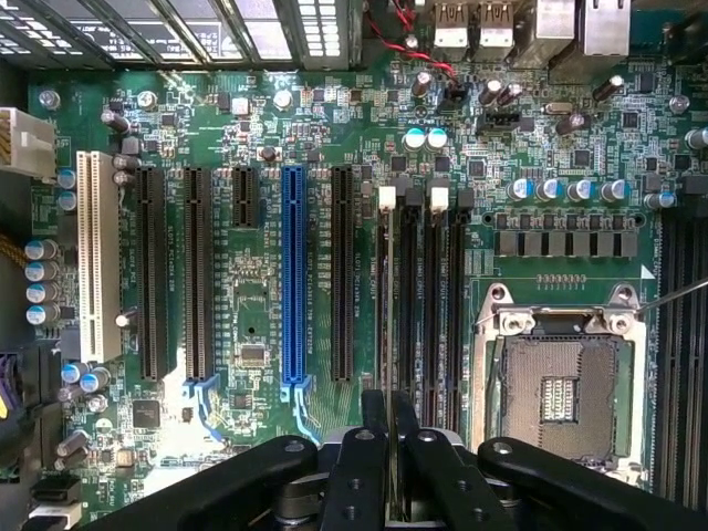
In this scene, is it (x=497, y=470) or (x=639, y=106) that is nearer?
(x=497, y=470)

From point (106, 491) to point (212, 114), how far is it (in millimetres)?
174

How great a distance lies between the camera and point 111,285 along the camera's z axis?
0.181m

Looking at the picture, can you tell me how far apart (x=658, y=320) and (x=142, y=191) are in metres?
0.230

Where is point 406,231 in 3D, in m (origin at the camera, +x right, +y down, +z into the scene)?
(0.023, -0.016, 0.185)

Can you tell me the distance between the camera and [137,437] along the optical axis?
0.193 m

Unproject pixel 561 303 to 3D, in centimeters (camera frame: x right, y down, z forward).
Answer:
(9.1, 1.5, 19.0)

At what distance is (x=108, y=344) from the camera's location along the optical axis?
0.179 meters

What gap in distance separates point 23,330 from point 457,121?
207mm

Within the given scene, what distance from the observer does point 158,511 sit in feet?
0.247

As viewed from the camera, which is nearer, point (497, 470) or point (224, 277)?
point (497, 470)

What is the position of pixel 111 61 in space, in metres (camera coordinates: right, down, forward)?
(-0.100, -0.087, 0.179)

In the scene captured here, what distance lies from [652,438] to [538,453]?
136 millimetres

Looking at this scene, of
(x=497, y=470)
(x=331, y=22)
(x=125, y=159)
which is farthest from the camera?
(x=125, y=159)

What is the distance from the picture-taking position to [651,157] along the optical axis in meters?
0.187

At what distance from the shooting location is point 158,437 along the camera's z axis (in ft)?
0.633

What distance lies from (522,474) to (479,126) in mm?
139

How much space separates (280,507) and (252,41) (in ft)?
0.517

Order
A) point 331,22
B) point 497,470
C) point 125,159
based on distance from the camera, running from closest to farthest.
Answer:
point 497,470 < point 331,22 < point 125,159

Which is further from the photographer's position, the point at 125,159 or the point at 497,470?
the point at 125,159

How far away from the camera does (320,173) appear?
0.188 metres

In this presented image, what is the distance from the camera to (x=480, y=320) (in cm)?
18.9

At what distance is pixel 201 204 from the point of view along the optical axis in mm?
180
